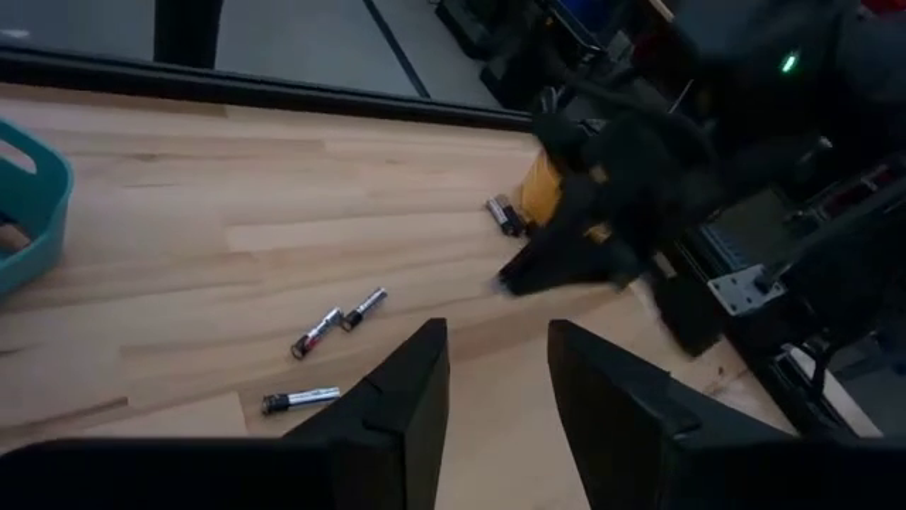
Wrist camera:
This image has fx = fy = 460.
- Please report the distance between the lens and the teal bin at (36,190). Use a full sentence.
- The distance from the camera to the teal bin is 24 cm.
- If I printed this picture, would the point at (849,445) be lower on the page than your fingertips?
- Yes.
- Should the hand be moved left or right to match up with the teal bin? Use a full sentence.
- In the photo, the teal bin is found to the left of the gripper.
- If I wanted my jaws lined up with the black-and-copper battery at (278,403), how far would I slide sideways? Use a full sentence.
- Relative to the jaws, the side-to-side position of the black-and-copper battery at (278,403) is 11 cm left.
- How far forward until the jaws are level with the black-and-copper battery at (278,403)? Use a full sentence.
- Along where the gripper points, the separation between its tips and the black-and-copper battery at (278,403) is 12 cm.
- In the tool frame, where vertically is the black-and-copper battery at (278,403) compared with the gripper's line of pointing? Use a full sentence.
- Looking through the wrist camera, the vertical separation between the gripper's forward line and the black-and-copper battery at (278,403) is 11 cm down.
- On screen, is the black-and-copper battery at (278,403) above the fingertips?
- No.
